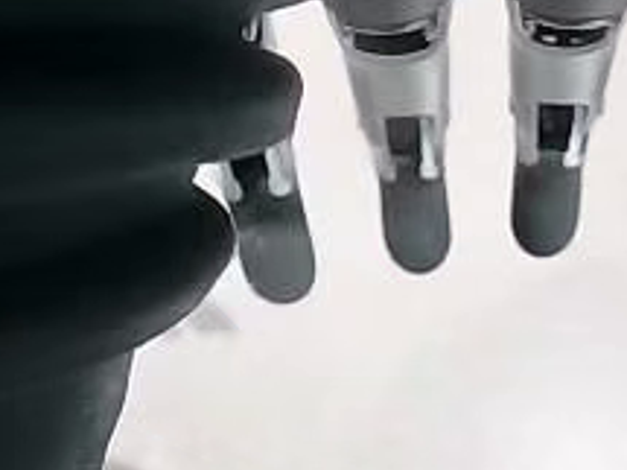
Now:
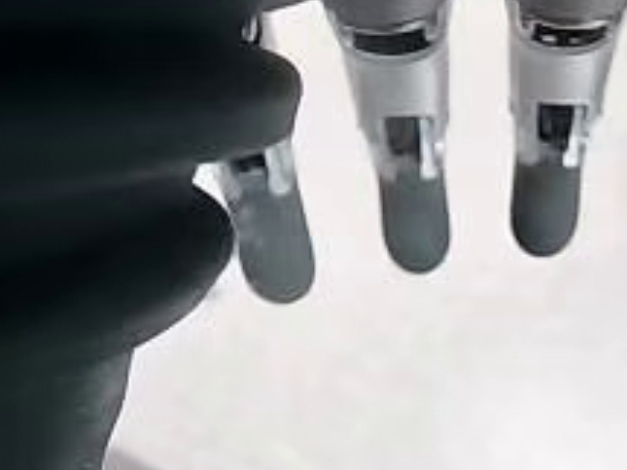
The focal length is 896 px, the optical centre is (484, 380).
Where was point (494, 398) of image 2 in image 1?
[537, 429]
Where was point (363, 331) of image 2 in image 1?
[407, 376]
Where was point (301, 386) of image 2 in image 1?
[354, 433]
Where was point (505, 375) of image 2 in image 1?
[547, 406]
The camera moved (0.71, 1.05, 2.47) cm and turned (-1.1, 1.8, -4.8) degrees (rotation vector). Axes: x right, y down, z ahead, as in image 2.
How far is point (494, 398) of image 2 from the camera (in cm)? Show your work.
Match in image 1: (537, 429)
Lens distortion: small
Without the rotation = (537, 429) rotated by (1.1, -1.8, 4.8) degrees = (505, 415)
Disparity in y = 415 - 398 = 17 px
Pixels from centre = 415 - 380 = 35 px
Depth = (focal length * move down - pixels from centre * move ahead) / disparity = (896 * 1.05 - 35 * 2.47) / 17 = (940.8 - 86.45) / 17 = 854.35 / 17 = 50.3 cm
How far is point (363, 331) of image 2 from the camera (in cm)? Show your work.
Match in image 1: (407, 376)
Lens distortion: small
Without the rotation = (407, 376) rotated by (1.1, -1.8, 4.8) degrees = (380, 351)
Disparity in y = 351 - 331 = 20 px
Pixels from centre = 351 - 380 = -29 px
Depth = (focal length * move down - pixels from centre * move ahead) / disparity = (896 * 1.05 - (-29) * 2.47) / 20 = (940.8 - (-71.63)) / 20 = 1012.43 / 20 = 50.6 cm
